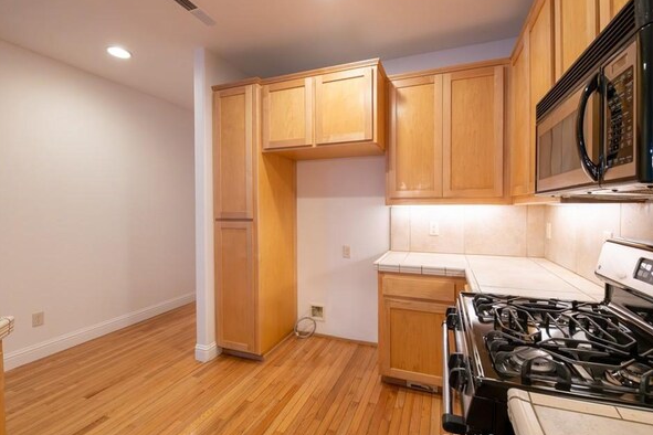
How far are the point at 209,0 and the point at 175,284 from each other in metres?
3.20

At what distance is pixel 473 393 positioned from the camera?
682 mm

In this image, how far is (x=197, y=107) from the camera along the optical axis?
2422mm

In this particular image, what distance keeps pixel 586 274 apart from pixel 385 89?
1.73 metres

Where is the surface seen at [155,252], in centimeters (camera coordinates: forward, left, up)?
(353, 206, -42)

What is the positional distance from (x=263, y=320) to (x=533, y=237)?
2190mm

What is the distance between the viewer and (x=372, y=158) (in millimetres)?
2562

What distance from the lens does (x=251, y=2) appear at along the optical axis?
1841 mm

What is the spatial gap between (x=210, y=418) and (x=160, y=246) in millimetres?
2419

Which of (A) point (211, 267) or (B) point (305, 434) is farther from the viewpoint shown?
(A) point (211, 267)

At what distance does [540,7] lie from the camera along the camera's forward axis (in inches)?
53.9

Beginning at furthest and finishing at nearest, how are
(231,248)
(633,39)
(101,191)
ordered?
(101,191) → (231,248) → (633,39)

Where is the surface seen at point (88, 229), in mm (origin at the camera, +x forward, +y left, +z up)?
(2894, 2334, -113)

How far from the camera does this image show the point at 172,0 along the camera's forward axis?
1850 millimetres

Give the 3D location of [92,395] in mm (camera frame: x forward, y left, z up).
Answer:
(2022, 1599, -1220)

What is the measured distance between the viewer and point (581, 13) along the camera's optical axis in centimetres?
99

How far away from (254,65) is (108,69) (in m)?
1.41

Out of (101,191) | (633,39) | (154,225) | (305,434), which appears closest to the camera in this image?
(633,39)

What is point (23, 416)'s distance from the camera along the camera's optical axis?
183 cm

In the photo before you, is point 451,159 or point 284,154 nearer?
point 451,159

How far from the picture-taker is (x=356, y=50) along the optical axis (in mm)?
2393

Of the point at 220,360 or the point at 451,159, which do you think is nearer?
the point at 451,159

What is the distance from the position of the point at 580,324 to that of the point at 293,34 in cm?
239
